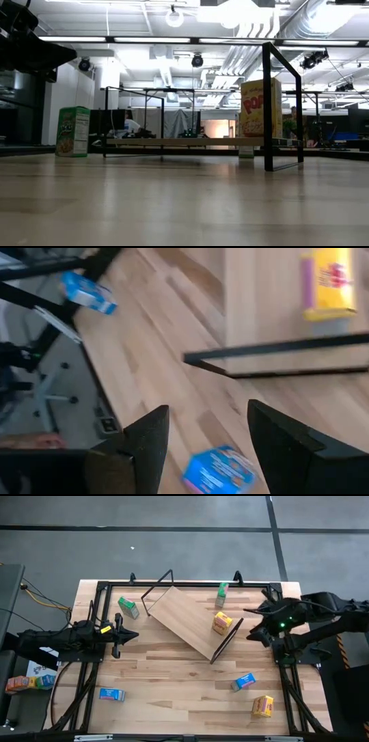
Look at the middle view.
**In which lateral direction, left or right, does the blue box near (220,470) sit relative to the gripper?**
Right for the blue box near (220,470).

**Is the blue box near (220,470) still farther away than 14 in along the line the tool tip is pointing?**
no

